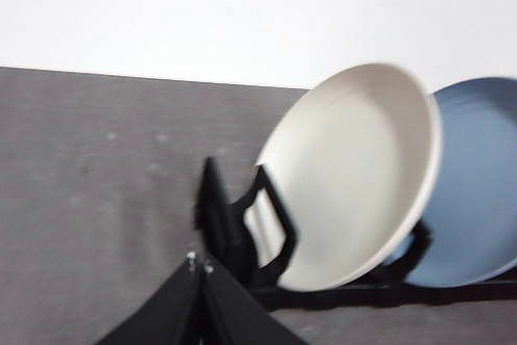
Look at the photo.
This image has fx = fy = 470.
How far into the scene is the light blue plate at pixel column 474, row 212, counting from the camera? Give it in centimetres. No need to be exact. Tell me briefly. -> About 41cm.
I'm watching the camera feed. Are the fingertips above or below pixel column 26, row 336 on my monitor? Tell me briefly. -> The fingertips appear above pixel column 26, row 336 in the image.
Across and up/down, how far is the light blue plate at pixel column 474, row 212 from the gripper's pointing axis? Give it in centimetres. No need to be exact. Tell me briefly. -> You'd move 24cm right and 10cm down.
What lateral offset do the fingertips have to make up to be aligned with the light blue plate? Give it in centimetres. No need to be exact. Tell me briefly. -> I'd say 24cm right.
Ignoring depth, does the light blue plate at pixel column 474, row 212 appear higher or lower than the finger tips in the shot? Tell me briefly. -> The light blue plate at pixel column 474, row 212 is higher in the shot.
